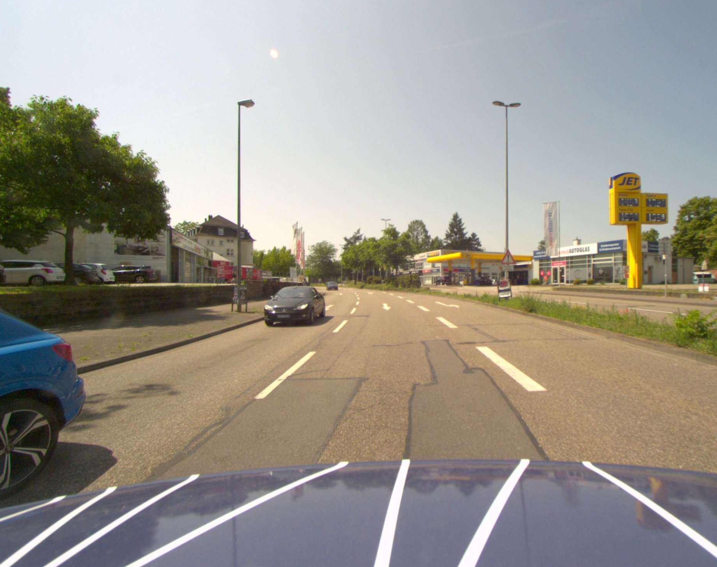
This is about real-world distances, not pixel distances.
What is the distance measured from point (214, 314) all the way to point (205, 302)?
160 inches

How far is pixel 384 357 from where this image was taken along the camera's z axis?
24.6ft

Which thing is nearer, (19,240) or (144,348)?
(144,348)

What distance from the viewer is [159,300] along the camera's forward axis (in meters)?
17.8

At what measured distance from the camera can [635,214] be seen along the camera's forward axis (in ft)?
70.4

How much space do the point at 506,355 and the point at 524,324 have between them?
16.3ft

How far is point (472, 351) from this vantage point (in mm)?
7689

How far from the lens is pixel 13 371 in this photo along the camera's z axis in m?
3.17

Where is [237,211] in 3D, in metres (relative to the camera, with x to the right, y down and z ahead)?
(-5.52, -3.37, 17.62)

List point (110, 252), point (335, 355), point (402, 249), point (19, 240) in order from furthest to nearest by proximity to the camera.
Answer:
1. point (402, 249)
2. point (110, 252)
3. point (19, 240)
4. point (335, 355)

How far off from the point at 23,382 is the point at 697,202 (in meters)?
90.8

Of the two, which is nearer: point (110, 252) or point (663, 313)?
point (663, 313)

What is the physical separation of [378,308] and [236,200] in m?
9.05

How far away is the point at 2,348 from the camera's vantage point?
10.6 feet

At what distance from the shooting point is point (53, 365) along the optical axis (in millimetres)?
3412

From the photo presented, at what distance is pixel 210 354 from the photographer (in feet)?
29.5

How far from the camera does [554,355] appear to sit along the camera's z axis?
6.89 metres

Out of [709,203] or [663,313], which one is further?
[709,203]

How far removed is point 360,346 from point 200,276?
5085 centimetres

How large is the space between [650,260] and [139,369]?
146 ft

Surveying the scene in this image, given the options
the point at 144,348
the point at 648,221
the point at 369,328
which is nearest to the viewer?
the point at 144,348

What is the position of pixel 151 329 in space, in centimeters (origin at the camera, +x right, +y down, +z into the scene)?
(-674, 154, 1284)

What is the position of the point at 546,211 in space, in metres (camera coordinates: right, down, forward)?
(17.22, -6.52, 29.92)
